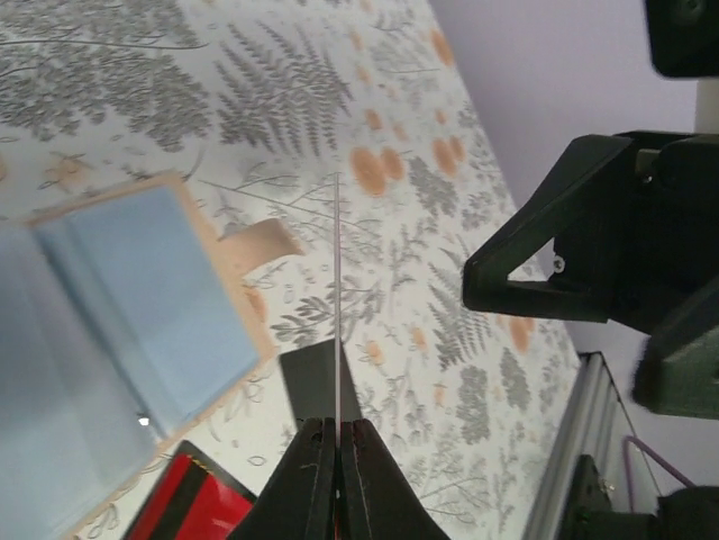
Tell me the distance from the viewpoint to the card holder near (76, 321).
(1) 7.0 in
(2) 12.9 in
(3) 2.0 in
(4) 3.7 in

(1)

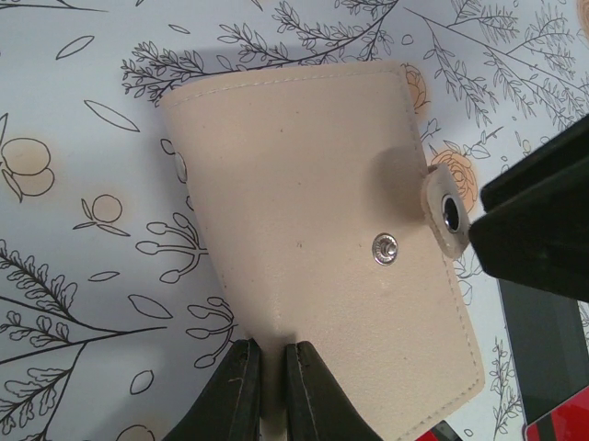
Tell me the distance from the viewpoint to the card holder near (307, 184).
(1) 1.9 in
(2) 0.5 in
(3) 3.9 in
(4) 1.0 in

(3)

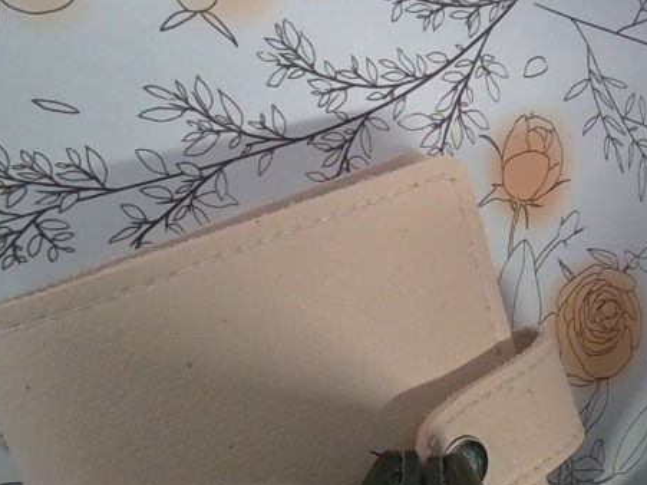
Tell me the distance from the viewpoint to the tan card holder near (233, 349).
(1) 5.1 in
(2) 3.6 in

(2)

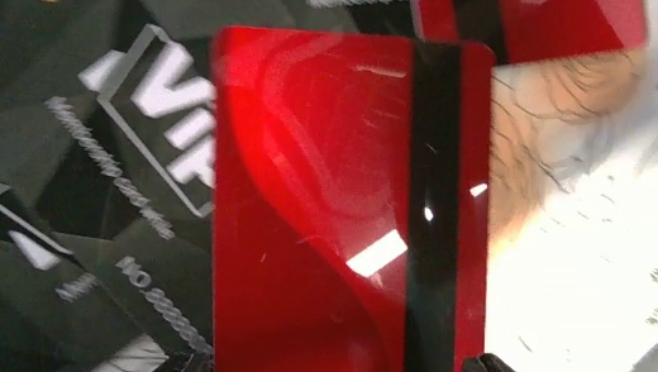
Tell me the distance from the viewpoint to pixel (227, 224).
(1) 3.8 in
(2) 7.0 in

(1)

